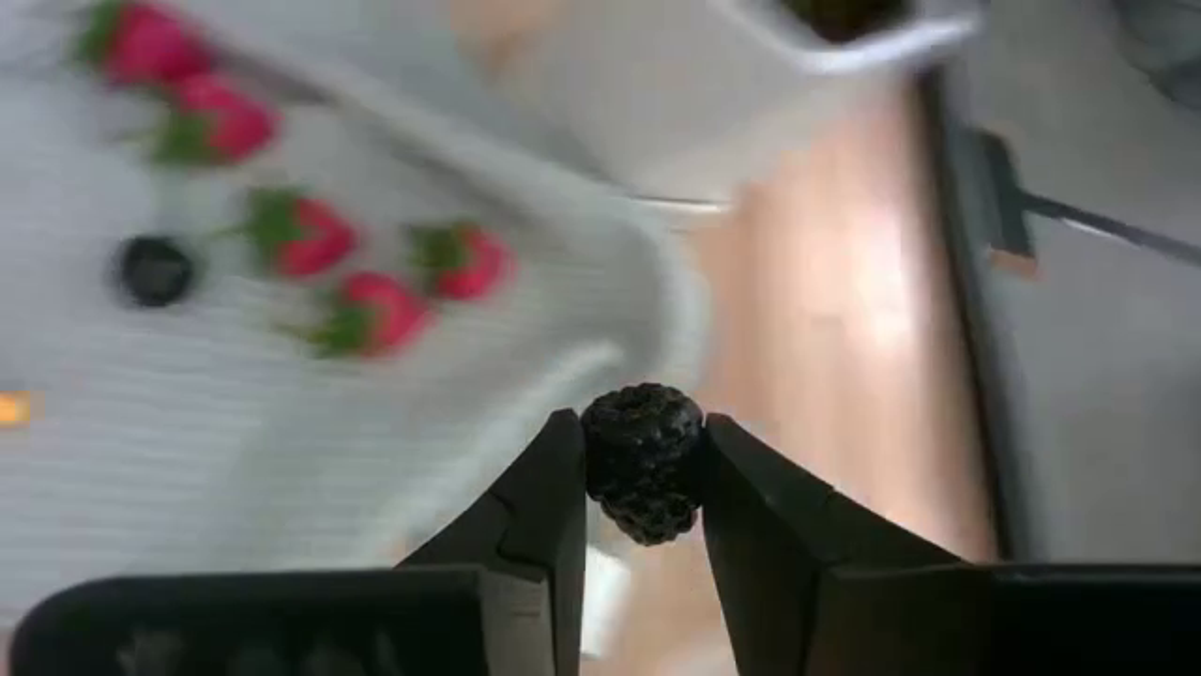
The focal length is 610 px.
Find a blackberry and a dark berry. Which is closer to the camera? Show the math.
Blackberry: at (644, 421), depth ≈ 9.6 cm
Dark berry: at (156, 269), depth ≈ 21.1 cm
Comparison: 9.6 < 21.1
Closer to the camera: blackberry
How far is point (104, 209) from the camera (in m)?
0.213
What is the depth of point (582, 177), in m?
0.259
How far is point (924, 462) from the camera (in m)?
0.320
